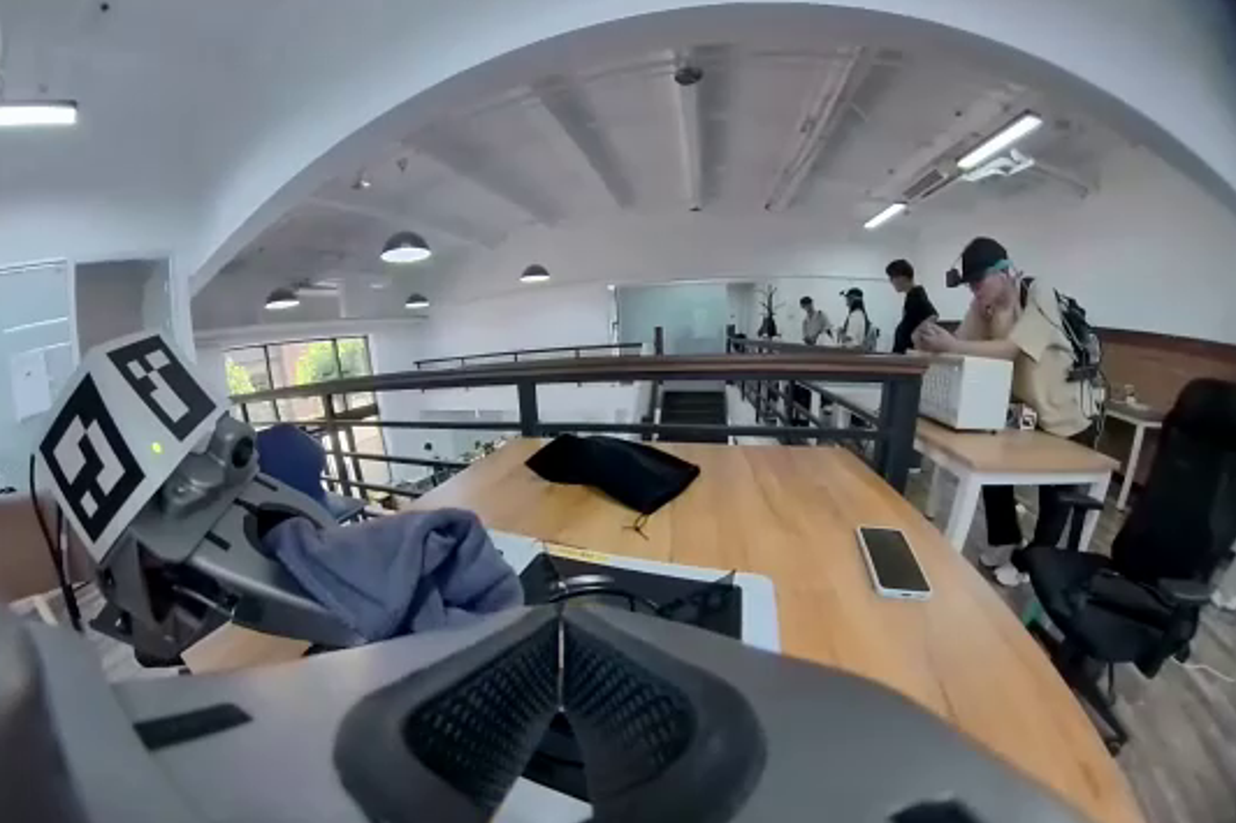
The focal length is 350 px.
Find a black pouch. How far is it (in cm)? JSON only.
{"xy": [608, 469], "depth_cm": 67.9}
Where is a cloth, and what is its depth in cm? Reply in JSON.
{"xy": [383, 564], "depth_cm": 13.6}
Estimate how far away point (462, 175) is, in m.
3.572
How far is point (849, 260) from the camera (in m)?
4.489
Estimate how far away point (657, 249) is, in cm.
535.7
